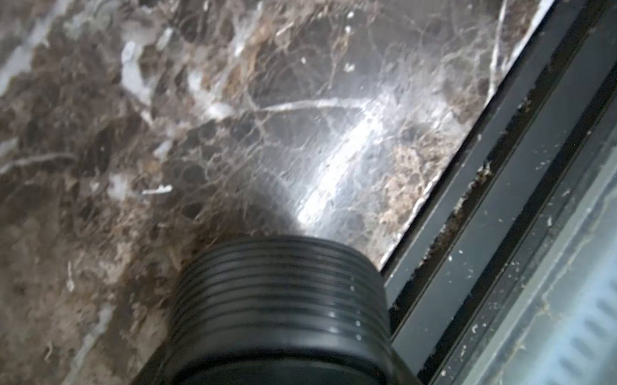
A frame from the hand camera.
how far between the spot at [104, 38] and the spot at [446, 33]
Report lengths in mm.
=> roughly 131 mm
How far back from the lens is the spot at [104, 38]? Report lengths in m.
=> roughly 0.090 m
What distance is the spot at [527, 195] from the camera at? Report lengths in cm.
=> roughly 14.7 cm
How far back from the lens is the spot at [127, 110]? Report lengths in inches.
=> roughly 3.7 in
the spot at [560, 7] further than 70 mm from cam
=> yes
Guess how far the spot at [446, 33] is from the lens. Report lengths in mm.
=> roughly 127 mm
